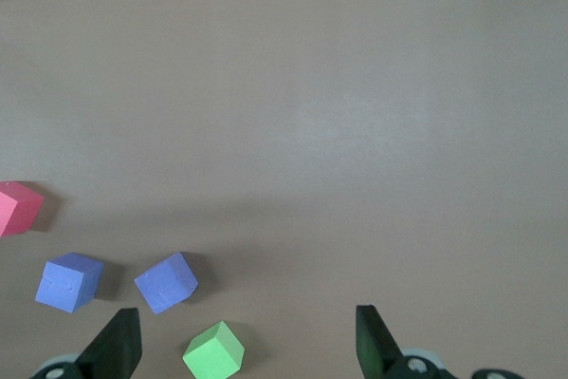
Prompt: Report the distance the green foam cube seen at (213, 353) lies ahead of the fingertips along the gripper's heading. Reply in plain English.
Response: Moving straight along its axis, the tool tip reaches the level of the green foam cube seen at (213, 353) after 33.0 cm.

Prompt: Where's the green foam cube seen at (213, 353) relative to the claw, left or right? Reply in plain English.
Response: Relative to the end effector, the green foam cube seen at (213, 353) falls on the left.

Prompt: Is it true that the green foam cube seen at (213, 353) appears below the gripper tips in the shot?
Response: Yes.

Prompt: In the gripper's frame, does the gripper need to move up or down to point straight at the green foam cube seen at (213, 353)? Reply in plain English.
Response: In gripper coordinates, the vertical direction toward the green foam cube seen at (213, 353) is down.

